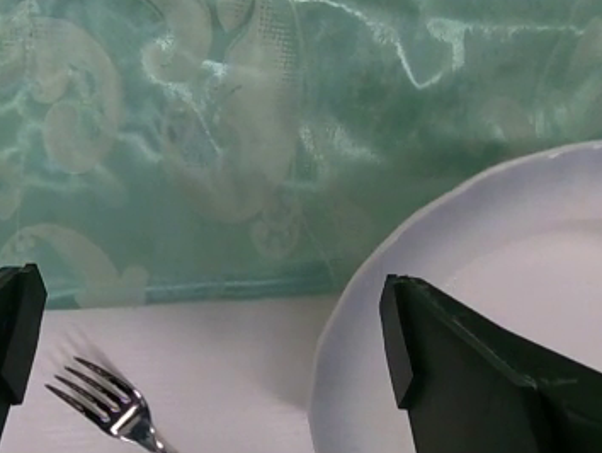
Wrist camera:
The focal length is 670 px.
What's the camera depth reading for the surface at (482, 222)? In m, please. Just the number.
0.254
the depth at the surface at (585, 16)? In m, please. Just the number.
0.382
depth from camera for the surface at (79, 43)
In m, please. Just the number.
0.298
